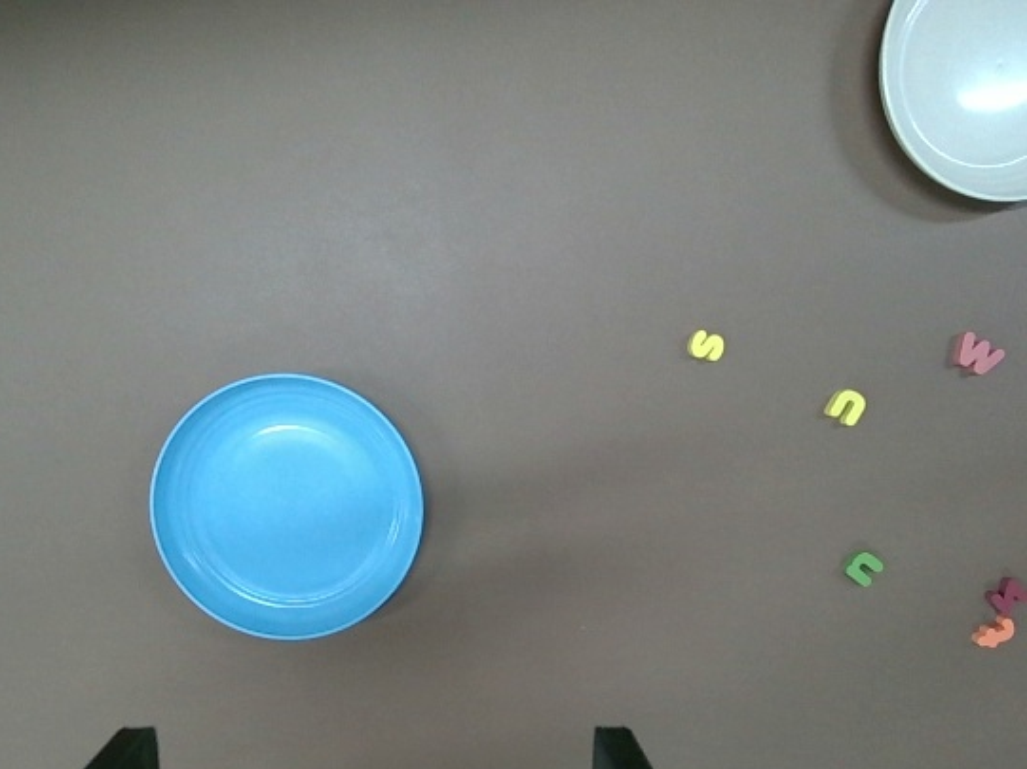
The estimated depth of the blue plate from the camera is 551 mm.
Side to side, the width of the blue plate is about 198 mm.
